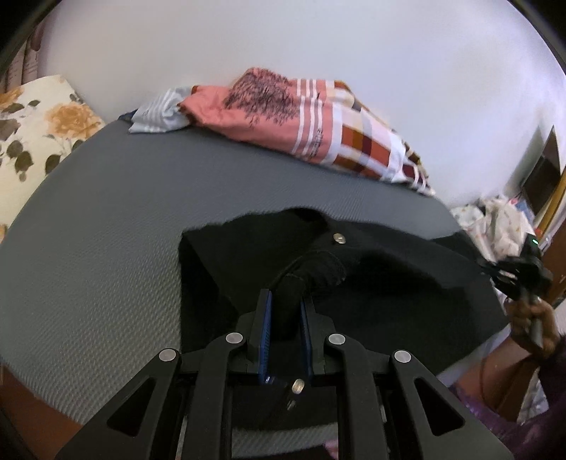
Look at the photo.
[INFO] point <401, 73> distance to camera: 45.3cm
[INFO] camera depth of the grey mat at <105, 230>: 20.6cm
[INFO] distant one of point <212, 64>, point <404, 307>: Point <212, 64>
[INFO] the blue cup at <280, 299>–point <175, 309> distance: Not in the image
